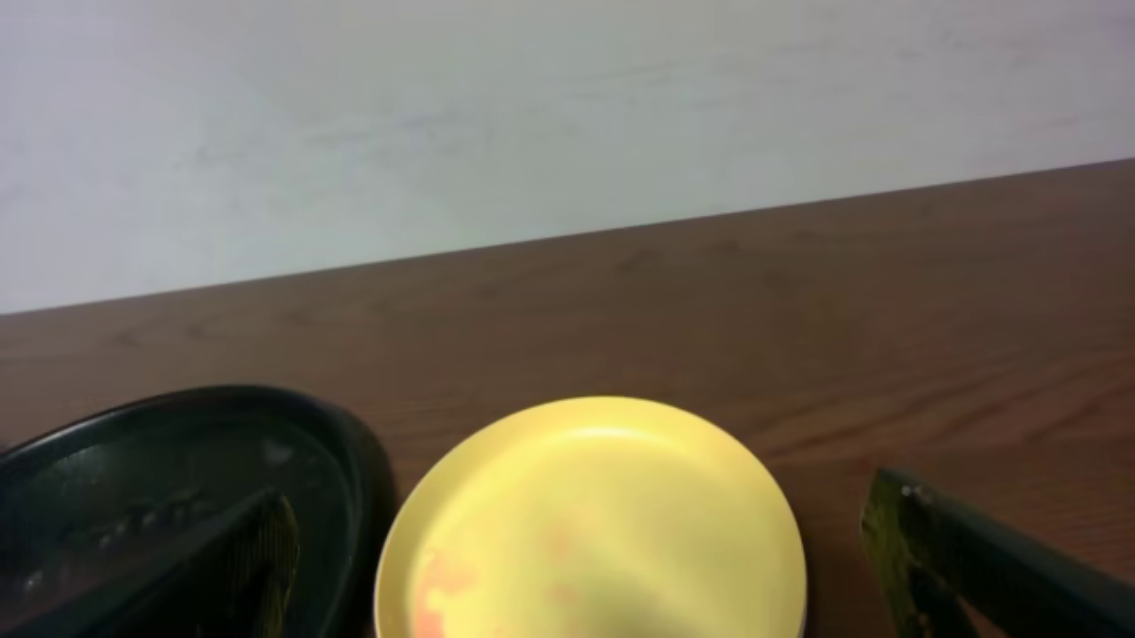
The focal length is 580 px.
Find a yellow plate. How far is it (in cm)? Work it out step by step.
Position in the image: (596, 525)
Edge pixels: (398, 517), (791, 517)
Apparent size = 791 - 398 = 393 px
True size ≈ 18.5 cm
Depth = focal length × true size / apparent size = 580 × 18.5 / 393 = 27.3 cm
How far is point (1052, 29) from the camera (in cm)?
50.8
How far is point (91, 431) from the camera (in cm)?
41.8
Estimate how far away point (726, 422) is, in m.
0.346
